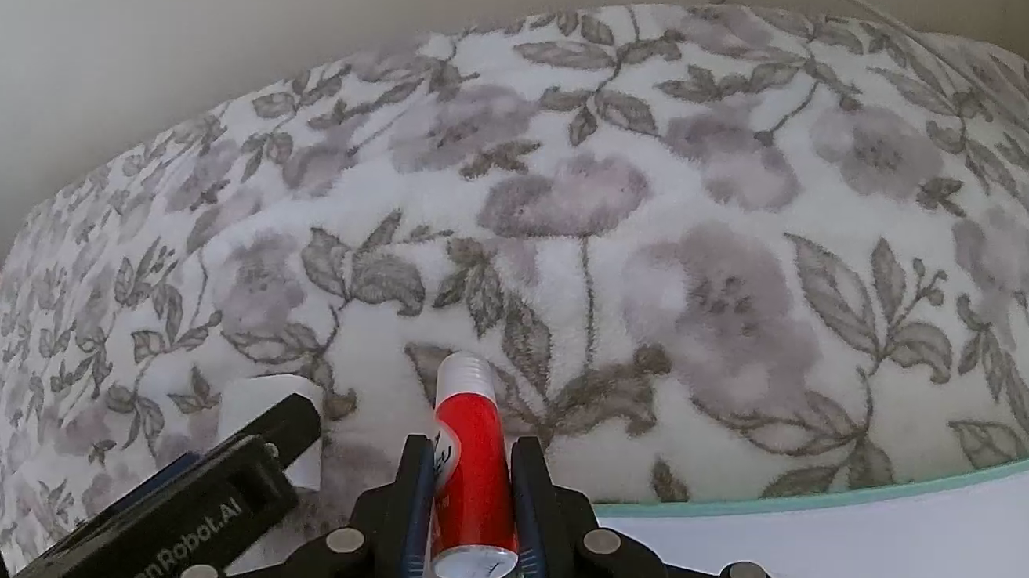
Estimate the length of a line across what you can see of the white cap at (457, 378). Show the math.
True size ≈ 1.8 cm
Edge pixels: (436, 378), (493, 378)
Apparent size = 493 - 436 = 57 px
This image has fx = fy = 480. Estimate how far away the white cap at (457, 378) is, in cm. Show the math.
Distance from the camera = focal length × true size / apparent size = 480 × 1.8 / 57 = 15.2 cm
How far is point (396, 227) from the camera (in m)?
0.218
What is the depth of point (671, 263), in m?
0.165
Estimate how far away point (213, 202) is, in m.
0.290
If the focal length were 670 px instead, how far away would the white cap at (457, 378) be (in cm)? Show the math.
Distance from the camera = focal length × true size / apparent size = 670 × 1.8 / 57 = 21.2 cm
